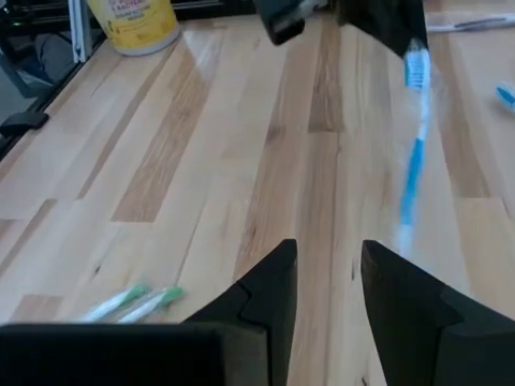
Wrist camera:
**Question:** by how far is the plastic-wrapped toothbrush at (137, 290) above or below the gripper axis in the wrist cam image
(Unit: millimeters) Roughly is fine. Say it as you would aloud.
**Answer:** down by one hundred eleven millimetres

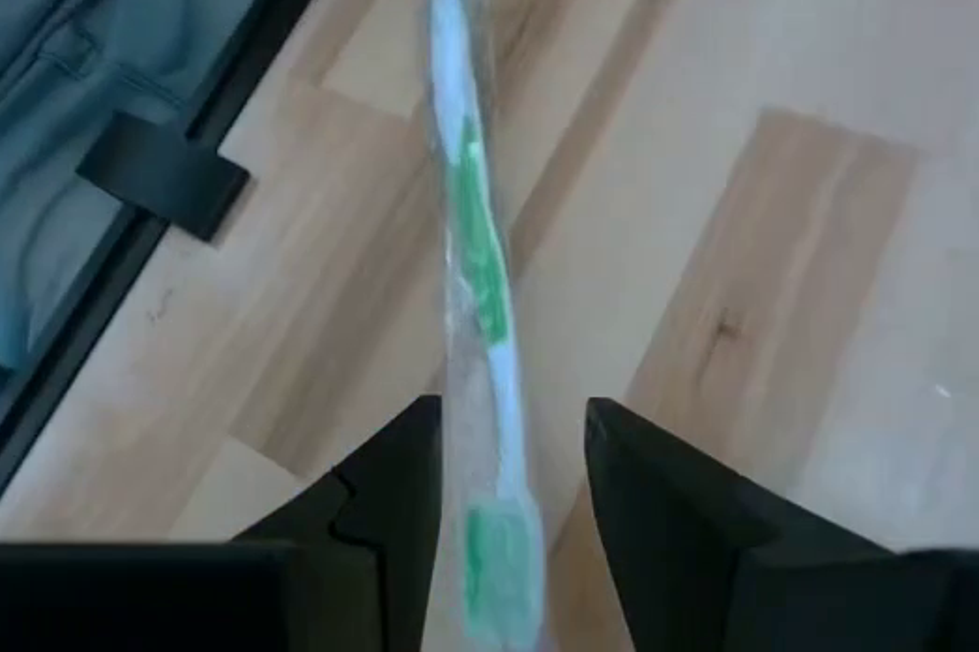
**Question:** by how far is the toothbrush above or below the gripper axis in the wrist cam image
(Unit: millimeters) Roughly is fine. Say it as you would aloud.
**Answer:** down by thirty-nine millimetres

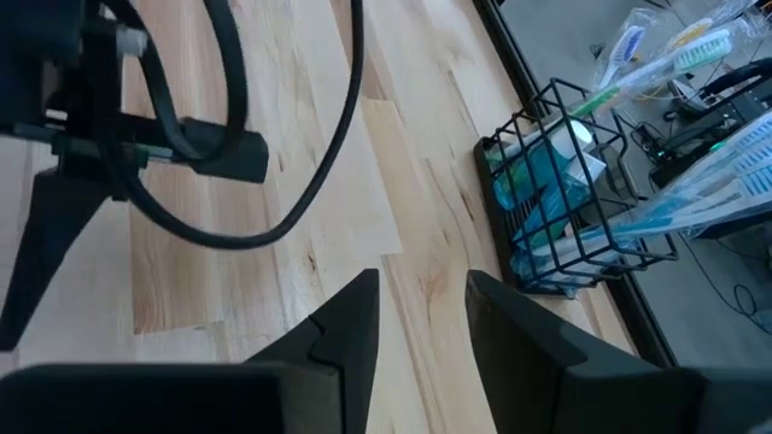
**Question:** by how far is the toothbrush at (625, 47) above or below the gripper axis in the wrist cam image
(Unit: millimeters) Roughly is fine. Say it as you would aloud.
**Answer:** up by seventy-four millimetres

